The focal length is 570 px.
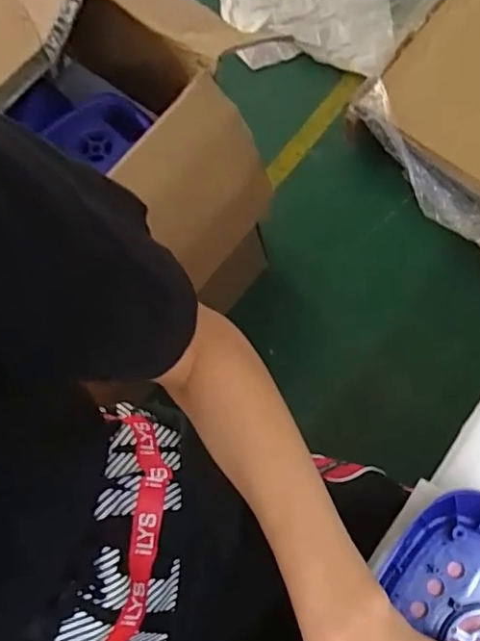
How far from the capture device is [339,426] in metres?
0.938

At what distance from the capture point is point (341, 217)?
141.0 centimetres

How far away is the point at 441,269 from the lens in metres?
1.278

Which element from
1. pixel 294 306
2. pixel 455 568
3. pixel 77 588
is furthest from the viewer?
pixel 294 306

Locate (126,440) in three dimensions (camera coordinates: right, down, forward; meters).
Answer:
(-0.094, 0.107, 0.502)

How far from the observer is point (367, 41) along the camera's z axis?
153.8 centimetres

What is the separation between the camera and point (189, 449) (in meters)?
0.537

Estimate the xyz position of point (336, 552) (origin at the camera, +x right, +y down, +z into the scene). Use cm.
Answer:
(5.1, 12.8, 29.0)

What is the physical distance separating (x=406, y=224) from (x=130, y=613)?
1.115 meters

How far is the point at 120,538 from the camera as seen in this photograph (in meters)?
0.456

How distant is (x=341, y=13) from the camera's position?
62.74 inches

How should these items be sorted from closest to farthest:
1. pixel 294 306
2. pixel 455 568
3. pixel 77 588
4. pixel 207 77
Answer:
pixel 455 568 → pixel 77 588 → pixel 207 77 → pixel 294 306

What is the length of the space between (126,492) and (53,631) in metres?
0.119

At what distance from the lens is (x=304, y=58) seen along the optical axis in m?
1.514

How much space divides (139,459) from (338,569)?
260 mm

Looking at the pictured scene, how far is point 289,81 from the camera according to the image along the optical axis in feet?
5.083

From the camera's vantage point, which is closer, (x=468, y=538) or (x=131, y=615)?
(x=468, y=538)

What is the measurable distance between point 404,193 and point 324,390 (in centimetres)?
61.5

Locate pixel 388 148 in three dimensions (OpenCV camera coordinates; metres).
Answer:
(0.325, -0.352, 1.284)

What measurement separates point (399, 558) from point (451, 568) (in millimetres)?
36

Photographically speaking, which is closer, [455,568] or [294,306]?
[455,568]

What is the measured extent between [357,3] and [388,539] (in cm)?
154.7
